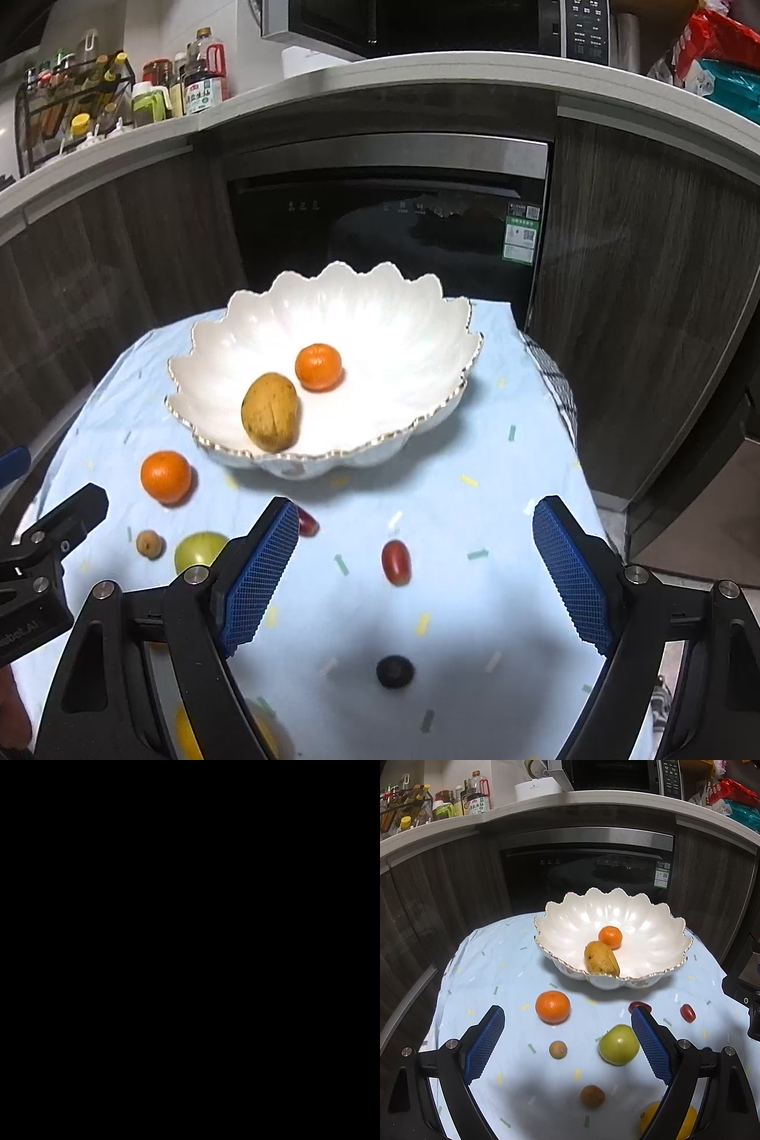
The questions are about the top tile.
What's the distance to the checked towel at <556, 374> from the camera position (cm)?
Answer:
34.4
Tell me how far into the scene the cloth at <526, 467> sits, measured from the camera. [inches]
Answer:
10.0
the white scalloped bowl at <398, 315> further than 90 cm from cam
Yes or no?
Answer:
no
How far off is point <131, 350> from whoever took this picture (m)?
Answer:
0.440
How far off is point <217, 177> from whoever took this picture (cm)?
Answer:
60.1
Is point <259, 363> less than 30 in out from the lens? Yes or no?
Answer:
yes
